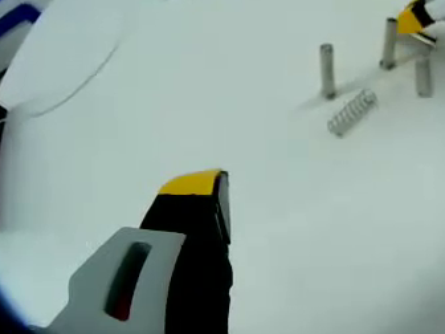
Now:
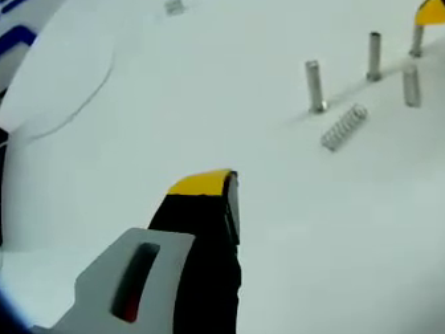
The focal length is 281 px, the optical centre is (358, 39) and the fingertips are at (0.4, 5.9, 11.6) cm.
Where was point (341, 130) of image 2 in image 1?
[349, 115]
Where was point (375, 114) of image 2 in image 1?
[385, 102]
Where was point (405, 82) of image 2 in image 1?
[418, 72]
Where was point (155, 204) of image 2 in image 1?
[148, 203]
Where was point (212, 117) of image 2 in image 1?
[217, 100]
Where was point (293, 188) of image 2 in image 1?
[298, 176]
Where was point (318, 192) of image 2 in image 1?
[324, 181]
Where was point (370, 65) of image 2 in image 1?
[384, 52]
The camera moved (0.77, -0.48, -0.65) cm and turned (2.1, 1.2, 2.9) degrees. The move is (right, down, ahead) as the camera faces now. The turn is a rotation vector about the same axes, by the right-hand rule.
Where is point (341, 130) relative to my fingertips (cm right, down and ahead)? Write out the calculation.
In image 1: (349, 115)
Lens distortion: small
Without the rotation = (349, 115) rotated by (-2.1, -1.2, -2.9) degrees = (347, 127)
Disparity in x = 347 - 341 = 6 px, too small to triangulate
Depth by eye ≈ 25.5 cm
Right of the camera ≈ -1.6 cm
Down from the camera ≈ 8.5 cm
From the fingertips = (right, down, depth) - fingertips = (-1.6, 8.5, 25.5) - (0.4, 5.9, 11.6) = (-2.0, 2.6, 13.9) cm
Between the fingers? no
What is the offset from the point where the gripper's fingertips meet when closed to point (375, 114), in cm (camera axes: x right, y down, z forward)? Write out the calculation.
In image 1: (385, 102)
Lens distortion: small
Without the rotation = (385, 102) rotated by (-2.1, -1.2, -2.9) degrees = (383, 111)
Disparity in x = 383 - 375 = 8 px, too small to triangulate
Depth by eye ≈ 27.3 cm
Right of the camera = (x - centre x) * depth / focal length = (375 - 358) * 27.3 / 281 = 1.7 cm
Down from the camera = (y - centre y) * depth / focal length = (114 - 39) * 27.3 / 281 = 7.3 cm
From the fingertips = (right, down, depth) - fingertips = (1.7, 7.3, 27.3) - (0.4, 5.9, 11.6) = (1.3, 1.4, 15.7) cm
Between the fingers? no
